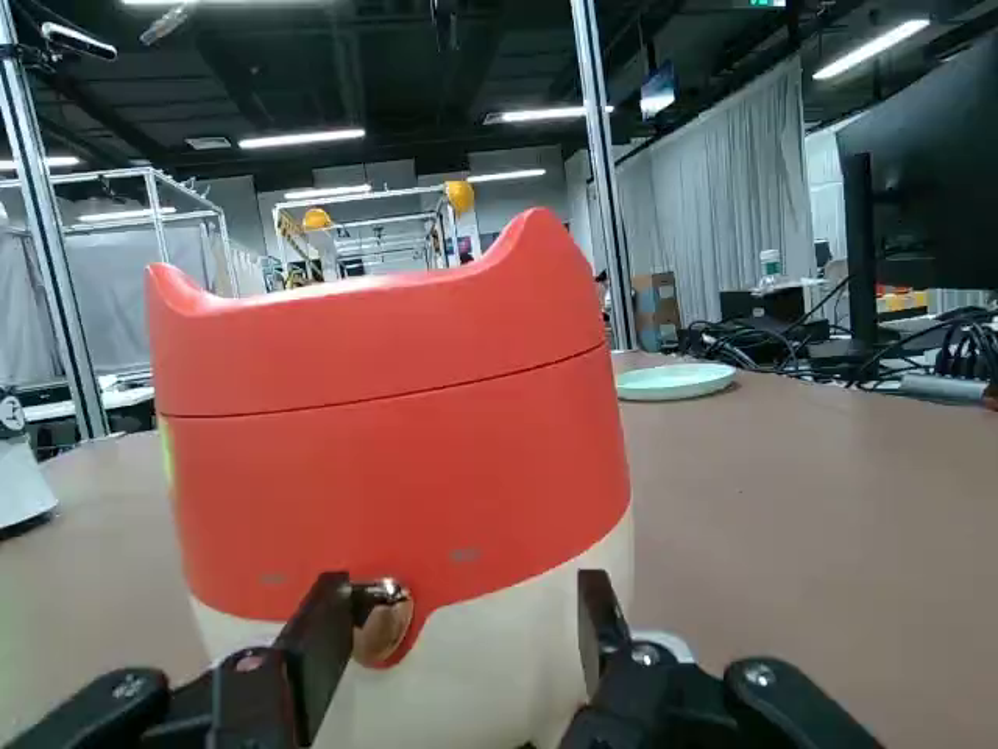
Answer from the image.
Q1. Estimate the distance from the fingertips to the lid located at (518,311). [cm]
A1. Straight-line range from the fingertips to the lid located at (518,311): 7.6 cm.

